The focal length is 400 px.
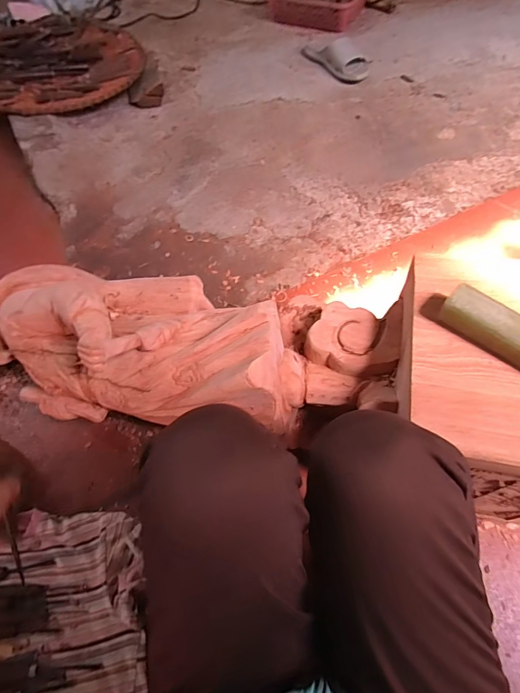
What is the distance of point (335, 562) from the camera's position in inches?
12.13

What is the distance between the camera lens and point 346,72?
4.075 ft

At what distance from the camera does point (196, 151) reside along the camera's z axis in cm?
114.8

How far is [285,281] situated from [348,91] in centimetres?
75.8

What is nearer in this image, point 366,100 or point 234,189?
point 234,189

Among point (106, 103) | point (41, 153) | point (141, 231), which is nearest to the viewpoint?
point (141, 231)

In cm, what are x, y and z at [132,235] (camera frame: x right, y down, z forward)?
(-32.1, -28.2, 100.1)

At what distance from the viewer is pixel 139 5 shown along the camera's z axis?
175.8 centimetres

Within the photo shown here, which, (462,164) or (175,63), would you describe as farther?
(175,63)

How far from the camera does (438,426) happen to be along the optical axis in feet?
1.274

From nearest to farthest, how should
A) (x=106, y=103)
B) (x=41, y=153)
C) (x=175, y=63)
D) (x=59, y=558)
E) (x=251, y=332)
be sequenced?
1. (x=251, y=332)
2. (x=59, y=558)
3. (x=41, y=153)
4. (x=106, y=103)
5. (x=175, y=63)

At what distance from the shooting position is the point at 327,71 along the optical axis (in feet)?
4.194

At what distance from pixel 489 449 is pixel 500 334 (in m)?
0.113

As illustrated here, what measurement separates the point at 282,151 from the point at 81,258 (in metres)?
0.620

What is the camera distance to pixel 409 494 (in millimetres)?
279

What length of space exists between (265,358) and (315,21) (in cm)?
163.6

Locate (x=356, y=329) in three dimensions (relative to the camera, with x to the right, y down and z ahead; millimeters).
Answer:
(128, -23, 522)

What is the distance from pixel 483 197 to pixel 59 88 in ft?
4.226

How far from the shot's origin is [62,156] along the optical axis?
3.653ft

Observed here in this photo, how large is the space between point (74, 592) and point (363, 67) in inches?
61.58

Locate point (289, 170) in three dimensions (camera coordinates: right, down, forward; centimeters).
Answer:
(8.1, -47.9, 107.6)

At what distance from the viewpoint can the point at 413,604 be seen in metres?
0.277

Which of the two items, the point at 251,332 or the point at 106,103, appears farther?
the point at 106,103
